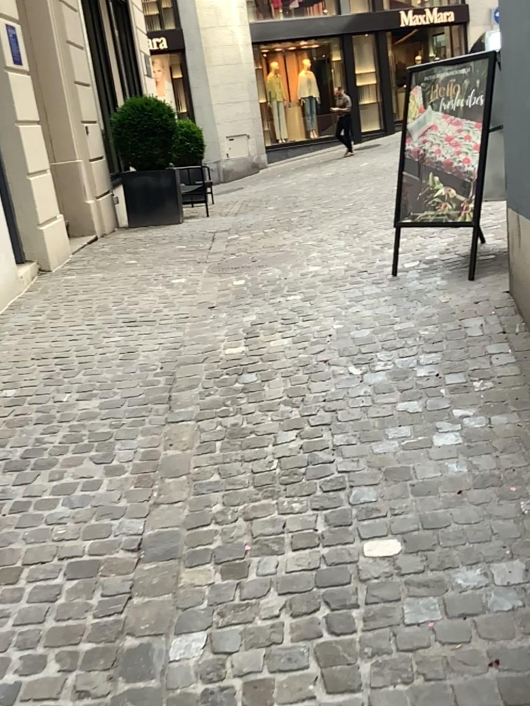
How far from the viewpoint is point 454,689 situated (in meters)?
1.97

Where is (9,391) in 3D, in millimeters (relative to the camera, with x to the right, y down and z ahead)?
(-1170, 177, 4143)

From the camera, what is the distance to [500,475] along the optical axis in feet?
9.28

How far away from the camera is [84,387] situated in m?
4.09

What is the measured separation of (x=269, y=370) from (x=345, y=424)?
73 cm

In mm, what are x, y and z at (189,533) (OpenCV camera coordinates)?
(-235, 567, 2791)

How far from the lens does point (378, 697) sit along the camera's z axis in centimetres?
199

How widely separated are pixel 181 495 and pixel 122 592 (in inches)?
21.2

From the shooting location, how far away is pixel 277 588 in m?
2.45

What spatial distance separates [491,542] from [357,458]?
0.71m

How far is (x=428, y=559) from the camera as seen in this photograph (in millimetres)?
2461

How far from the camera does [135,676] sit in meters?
2.20

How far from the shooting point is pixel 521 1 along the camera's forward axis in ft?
10.8

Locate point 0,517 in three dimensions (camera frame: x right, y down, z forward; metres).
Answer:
(-0.89, 0.55, 3.03)

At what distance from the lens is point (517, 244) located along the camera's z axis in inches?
153
